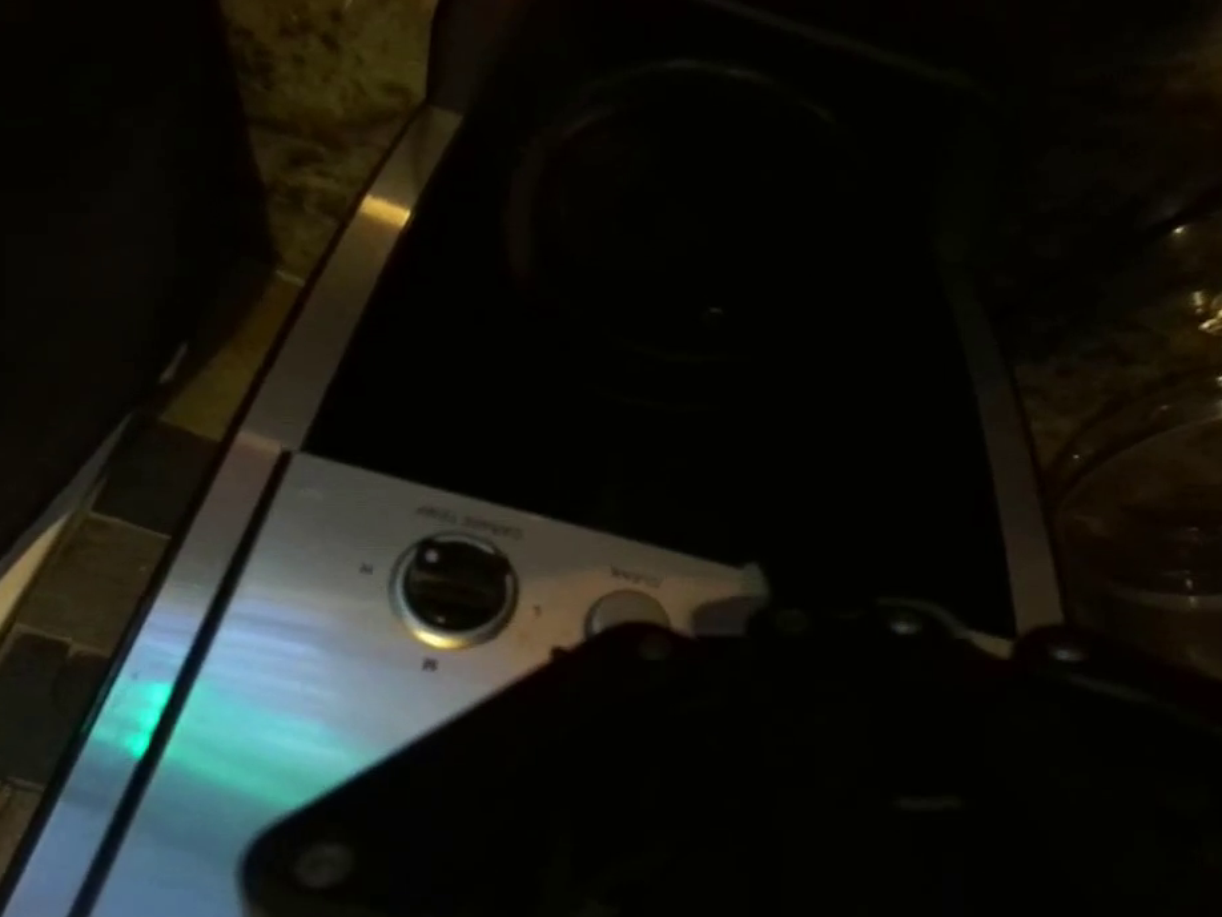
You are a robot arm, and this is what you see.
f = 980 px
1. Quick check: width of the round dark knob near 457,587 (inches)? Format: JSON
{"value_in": 0.7}
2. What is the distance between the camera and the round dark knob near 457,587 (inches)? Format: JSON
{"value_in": 6.1}
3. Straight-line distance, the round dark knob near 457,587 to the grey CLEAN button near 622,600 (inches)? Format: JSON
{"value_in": 1.1}
